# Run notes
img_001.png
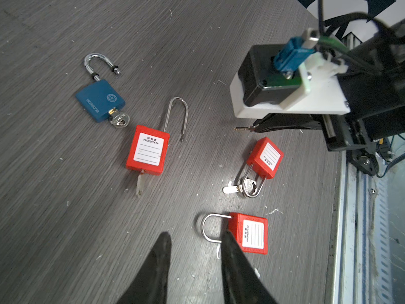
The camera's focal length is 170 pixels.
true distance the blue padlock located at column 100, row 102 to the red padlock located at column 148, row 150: 7.2 cm.
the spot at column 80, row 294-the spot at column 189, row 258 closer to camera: The spot at column 80, row 294.
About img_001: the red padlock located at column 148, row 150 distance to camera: 18.4 cm.
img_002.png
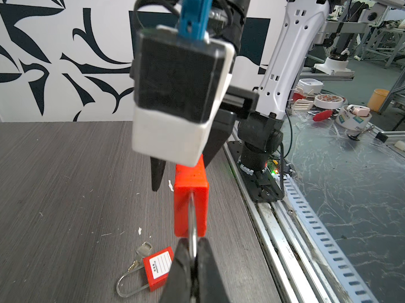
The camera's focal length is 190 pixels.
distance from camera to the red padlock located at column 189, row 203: 10.7 cm.
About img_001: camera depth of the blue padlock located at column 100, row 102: 18.1 cm.
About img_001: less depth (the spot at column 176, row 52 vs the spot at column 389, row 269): The spot at column 176, row 52.
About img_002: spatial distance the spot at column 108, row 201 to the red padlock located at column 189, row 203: 33.9 cm.
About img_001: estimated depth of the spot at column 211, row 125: 24.9 cm.
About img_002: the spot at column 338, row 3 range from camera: 32.7 cm.
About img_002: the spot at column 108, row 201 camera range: 38.3 cm.
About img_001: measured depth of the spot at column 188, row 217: 20.5 cm.
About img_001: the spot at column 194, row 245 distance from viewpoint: 20.0 cm.
